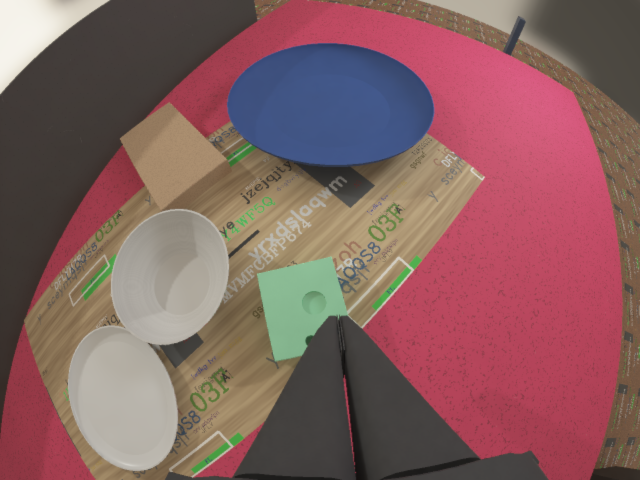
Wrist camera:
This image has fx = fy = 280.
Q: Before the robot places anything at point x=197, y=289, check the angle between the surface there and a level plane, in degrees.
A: 0
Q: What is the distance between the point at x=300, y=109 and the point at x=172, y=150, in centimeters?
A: 18.1
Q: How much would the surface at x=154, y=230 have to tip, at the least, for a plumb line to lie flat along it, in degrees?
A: 36
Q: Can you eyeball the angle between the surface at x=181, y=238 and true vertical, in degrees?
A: 47
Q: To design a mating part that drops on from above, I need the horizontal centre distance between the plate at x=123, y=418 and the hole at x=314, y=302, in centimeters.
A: 23.5
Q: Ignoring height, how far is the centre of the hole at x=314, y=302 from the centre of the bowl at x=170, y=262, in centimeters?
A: 13.8
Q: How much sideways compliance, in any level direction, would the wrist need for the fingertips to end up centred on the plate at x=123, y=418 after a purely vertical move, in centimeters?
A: 23.8
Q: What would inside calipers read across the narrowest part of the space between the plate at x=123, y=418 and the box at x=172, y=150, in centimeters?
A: 13.1
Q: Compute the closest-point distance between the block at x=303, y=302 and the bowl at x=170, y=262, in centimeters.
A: 2.5
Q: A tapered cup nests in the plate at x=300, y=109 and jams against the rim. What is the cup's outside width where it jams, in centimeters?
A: 27.6
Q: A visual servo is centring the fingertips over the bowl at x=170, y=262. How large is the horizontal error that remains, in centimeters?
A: 15.9
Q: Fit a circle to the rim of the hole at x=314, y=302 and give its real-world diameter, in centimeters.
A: 2.0
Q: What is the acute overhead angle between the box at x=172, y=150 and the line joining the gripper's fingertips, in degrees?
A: 46
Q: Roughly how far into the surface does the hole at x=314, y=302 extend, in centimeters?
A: 0.4
